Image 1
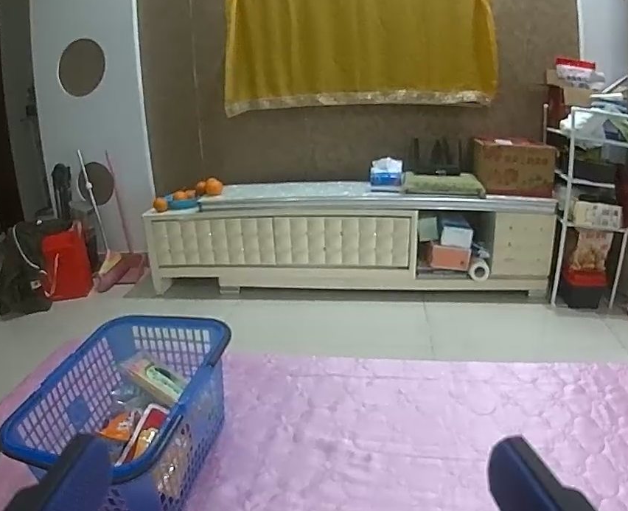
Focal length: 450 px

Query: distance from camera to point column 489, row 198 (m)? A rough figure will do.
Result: 1.5m.
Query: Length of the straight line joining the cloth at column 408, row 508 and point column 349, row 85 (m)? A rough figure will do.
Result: It's about 1.6m.
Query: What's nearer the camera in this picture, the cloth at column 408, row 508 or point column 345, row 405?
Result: That would be the cloth at column 408, row 508.
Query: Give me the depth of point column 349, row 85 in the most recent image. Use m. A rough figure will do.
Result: Around 1.7m.
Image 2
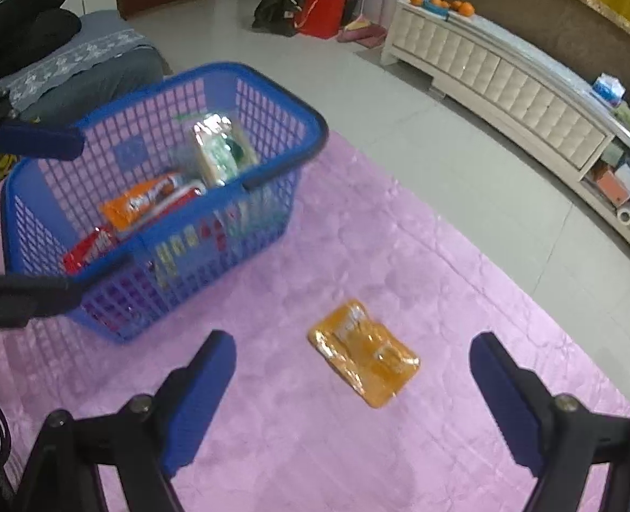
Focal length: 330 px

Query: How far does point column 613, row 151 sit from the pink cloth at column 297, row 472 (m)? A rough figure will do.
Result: 1.3m
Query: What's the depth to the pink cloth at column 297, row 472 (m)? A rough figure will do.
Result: The depth is 0.2m.
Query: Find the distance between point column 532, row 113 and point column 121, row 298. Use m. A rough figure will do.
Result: I'd say 1.3m.
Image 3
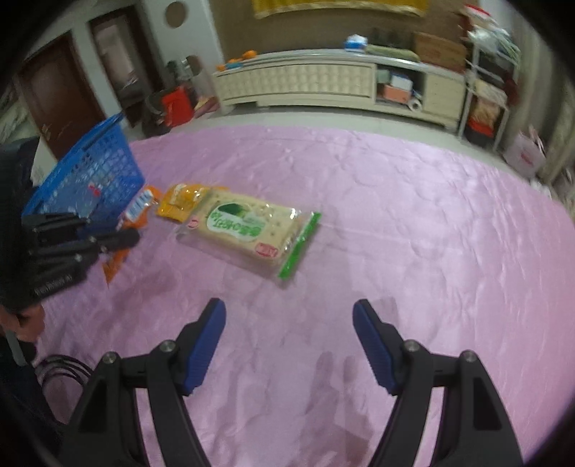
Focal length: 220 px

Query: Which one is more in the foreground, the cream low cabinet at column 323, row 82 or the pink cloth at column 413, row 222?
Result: The pink cloth is the nearer one.
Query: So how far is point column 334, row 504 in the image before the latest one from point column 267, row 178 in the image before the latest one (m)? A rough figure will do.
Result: It's about 0.2m.
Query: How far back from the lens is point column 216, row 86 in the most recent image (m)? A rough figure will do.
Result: It's about 1.1m away.
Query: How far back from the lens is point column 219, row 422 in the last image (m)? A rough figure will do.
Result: Its depth is about 0.1m.
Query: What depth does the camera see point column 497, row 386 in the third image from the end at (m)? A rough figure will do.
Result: About 0.5m.
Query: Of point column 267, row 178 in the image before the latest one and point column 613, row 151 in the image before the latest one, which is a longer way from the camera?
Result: That's point column 613, row 151 in the image before the latest one.
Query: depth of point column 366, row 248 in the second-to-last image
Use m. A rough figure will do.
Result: 0.3m, roughly.
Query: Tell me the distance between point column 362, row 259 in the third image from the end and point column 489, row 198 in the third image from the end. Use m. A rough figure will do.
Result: It's about 0.5m.
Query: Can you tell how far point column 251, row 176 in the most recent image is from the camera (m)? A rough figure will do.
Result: Its depth is about 0.2m.
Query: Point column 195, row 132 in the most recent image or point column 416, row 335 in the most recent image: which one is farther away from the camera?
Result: Point column 195, row 132 in the most recent image sits farther back.
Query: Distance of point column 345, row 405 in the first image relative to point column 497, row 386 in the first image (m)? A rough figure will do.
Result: Close to 0.2m.
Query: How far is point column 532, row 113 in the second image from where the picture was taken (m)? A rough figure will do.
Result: Depth: 1.0m.
